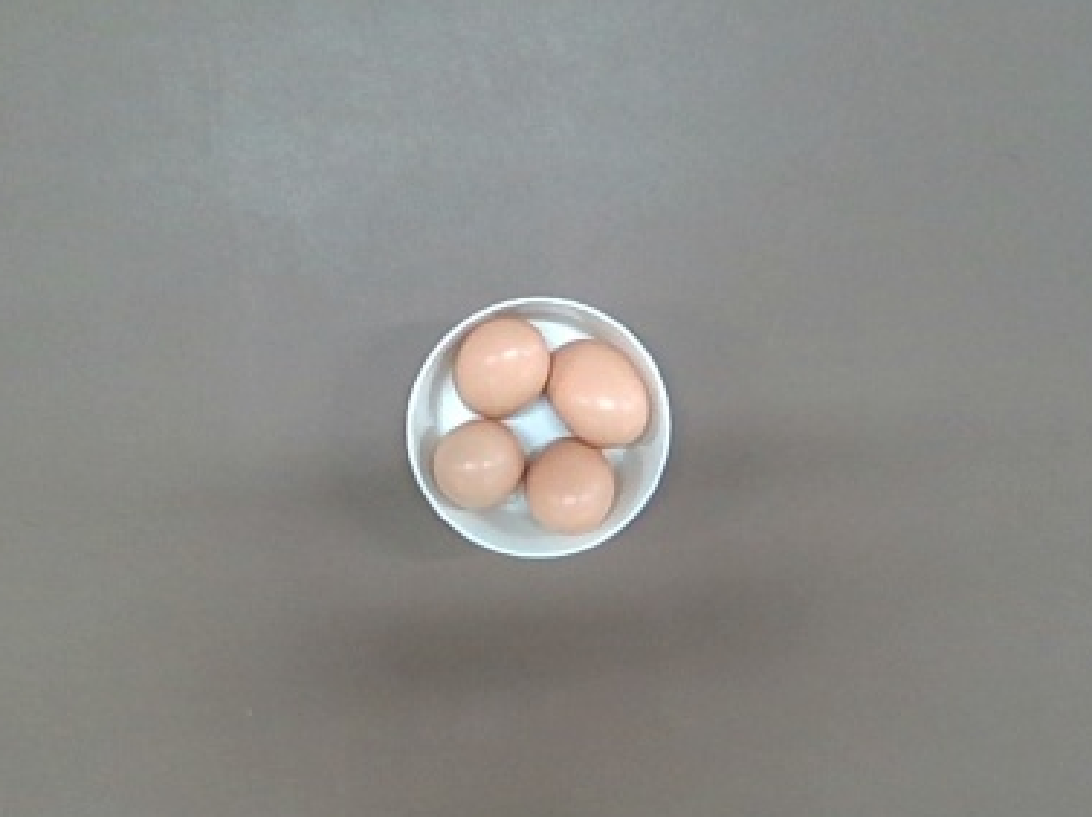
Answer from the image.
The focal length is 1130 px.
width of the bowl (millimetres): 122
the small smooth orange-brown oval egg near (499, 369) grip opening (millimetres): 46
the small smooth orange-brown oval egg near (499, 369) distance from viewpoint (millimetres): 498
